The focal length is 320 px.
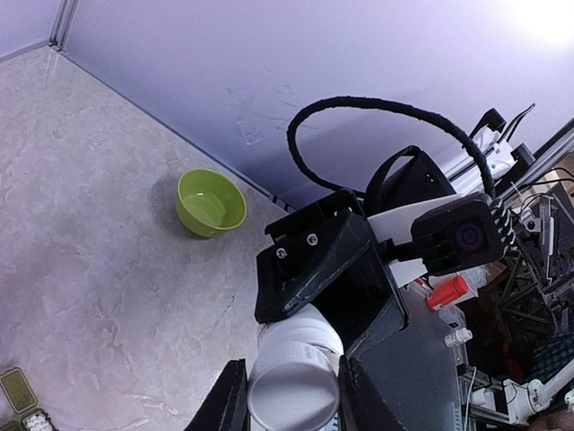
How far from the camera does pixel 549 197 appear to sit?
52.1 cm

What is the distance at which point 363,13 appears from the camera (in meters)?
0.459

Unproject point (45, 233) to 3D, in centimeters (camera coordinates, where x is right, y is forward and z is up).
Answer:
(-29.6, 30.7, -2.2)

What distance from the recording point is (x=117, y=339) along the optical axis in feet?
0.981

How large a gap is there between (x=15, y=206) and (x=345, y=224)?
0.395 meters

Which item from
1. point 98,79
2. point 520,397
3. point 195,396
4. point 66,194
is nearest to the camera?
point 195,396

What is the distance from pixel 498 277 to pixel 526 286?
1.247ft

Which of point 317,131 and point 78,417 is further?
point 317,131

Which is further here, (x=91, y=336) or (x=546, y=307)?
(x=546, y=307)

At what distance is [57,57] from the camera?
477 millimetres

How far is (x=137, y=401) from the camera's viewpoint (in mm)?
270

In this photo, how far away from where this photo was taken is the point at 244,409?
0.269 feet

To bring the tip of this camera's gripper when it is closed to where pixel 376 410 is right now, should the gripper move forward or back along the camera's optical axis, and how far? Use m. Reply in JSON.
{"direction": "back", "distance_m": 0.032}

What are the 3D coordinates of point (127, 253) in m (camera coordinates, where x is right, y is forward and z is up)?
(-0.206, 0.371, -0.048)

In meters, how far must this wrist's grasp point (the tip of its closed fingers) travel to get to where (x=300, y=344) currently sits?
0.011

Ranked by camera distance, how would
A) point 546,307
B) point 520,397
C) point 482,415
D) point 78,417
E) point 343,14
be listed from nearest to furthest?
point 78,417, point 343,14, point 482,415, point 520,397, point 546,307

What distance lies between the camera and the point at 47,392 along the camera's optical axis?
8.42 inches

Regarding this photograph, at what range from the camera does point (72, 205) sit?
35.3 centimetres

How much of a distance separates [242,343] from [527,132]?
2.194 feet

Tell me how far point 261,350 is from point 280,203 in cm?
57.8

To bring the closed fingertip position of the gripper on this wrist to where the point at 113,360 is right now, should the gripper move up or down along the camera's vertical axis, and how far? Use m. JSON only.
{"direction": "down", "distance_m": 0.105}

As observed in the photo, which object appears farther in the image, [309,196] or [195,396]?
[309,196]

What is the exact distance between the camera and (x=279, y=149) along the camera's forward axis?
64.8 cm

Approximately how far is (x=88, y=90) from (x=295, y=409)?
628mm

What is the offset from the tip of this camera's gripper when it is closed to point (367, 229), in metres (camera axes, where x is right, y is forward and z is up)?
(0.044, 0.082, 0.043)

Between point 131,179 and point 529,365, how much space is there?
9.392ft

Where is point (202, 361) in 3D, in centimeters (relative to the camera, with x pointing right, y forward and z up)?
(-10.4, 34.7, -17.5)
